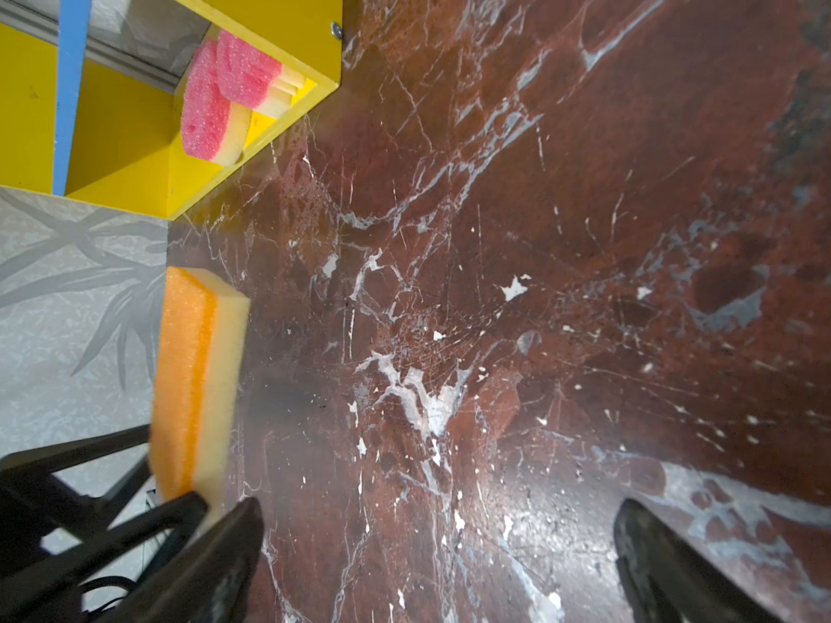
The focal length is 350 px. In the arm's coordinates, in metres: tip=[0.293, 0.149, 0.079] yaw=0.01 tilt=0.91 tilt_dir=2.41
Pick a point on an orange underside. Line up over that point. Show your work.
Orange underside: at (189, 299)
Going straight down, the gripper lands at: (548, 455)
Offset right in the image ≈ -0.136 m
Offset up in the image ≈ 0.064 m
Image right, in the arm's axes = (cos(yaw), sin(yaw)) = (cos(0.01), sin(0.01)) = (1.000, 0.010)
Image up, in the arm's axes = (-sin(yaw), cos(yaw)) = (-0.010, 1.000)
Move = offset right · image right + offset up · image up = -0.136 · (1.000, 0.010) + 0.064 · (-0.010, 1.000) = (-0.137, 0.063) m
Target = tip + move = (0.293, 0.149) + (-0.137, 0.063) = (0.156, 0.212) m
Length of the move = √((-0.137)² + 0.063²) = 0.151 m
Lined up already (within 0.02 m)? 0.151 ≥ 0.02, so no
